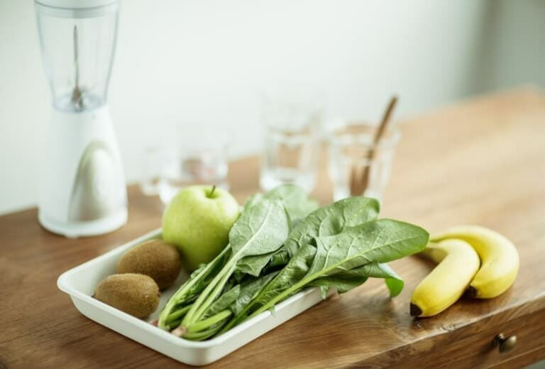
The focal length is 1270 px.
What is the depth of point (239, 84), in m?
1.875
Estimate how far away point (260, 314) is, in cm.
129.2
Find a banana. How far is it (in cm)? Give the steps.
Pixel: (490, 259)
Edge pixels: (463, 225), (507, 288)
Size in the image = √((507 − 463)² + (288 − 225)²) = 77 px
Real size ≈ 8.5 cm
Distance from the camera = focal length × real size ÷ size in the image = 1270 × 8.5 ÷ 77 = 140.2 cm
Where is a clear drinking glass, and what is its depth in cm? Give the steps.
Pixel: (290, 136)
Edge pixels: (287, 183), (294, 86)
Size in the image = √((294 − 287)² + (183 − 86)²) = 97 px
Real size ≈ 12.6 cm
Distance from the camera = focal length × real size ÷ size in the image = 1270 × 12.6 ÷ 97 = 165.0 cm
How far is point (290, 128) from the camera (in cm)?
165.1
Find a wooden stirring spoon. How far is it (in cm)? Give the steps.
Pixel: (365, 173)
Edge pixels: (353, 195), (395, 96)
Size in the image = √((395 − 353)² + (195 − 96)²) = 108 px
Real size ≈ 13.7 cm
Distance from the camera = focal length × real size ÷ size in the image = 1270 × 13.7 ÷ 108 = 161.1 cm
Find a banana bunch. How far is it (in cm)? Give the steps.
Pixel: (465, 268)
Edge pixels: (411, 299), (511, 242)
Size in the image = √((511 − 411)² + (299 − 242)²) = 115 px
Real size ≈ 12.6 cm
Distance from the camera = focal length × real size ÷ size in the image = 1270 × 12.6 ÷ 115 = 139.1 cm
